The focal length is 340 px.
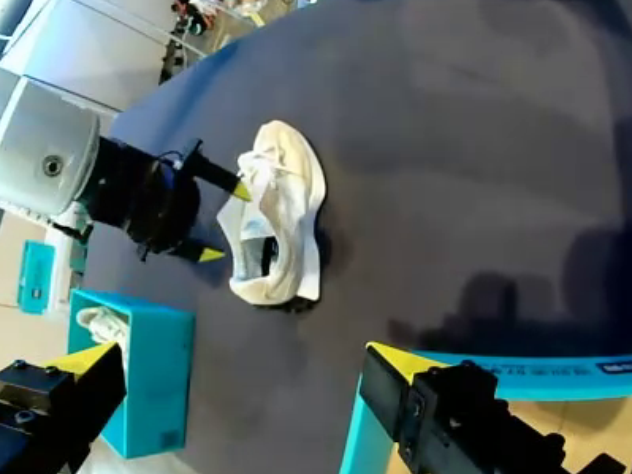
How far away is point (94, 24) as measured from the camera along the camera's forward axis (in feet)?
5.706

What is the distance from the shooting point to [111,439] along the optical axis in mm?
489

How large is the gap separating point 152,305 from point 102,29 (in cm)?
242.3

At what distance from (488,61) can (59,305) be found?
6.726 ft

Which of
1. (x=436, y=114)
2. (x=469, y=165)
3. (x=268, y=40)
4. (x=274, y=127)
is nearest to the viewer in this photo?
(x=469, y=165)

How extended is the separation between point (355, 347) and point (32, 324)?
2.505 meters

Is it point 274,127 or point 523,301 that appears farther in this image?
point 274,127

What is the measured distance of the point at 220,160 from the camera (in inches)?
25.35

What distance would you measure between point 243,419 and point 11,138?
0.523m

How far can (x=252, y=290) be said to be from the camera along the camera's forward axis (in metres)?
0.402

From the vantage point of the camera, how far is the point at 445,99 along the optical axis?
16.32 inches

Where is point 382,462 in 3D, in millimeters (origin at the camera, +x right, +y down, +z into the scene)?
(98, 275, 344)

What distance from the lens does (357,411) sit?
26.8cm

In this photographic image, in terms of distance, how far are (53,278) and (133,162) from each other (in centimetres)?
171.6

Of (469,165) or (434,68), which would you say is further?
(434,68)

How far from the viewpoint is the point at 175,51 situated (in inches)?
93.82

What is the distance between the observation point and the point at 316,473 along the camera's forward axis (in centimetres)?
41.1

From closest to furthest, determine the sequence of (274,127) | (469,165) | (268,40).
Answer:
1. (469,165)
2. (274,127)
3. (268,40)

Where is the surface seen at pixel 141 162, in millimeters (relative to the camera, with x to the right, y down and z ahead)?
(-144, -63, 249)

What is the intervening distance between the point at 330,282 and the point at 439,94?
0.307 meters

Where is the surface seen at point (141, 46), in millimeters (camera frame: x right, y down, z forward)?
(-1342, -1561, 2126)

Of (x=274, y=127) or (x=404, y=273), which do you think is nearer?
(x=404, y=273)

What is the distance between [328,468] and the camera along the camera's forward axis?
1.321 feet
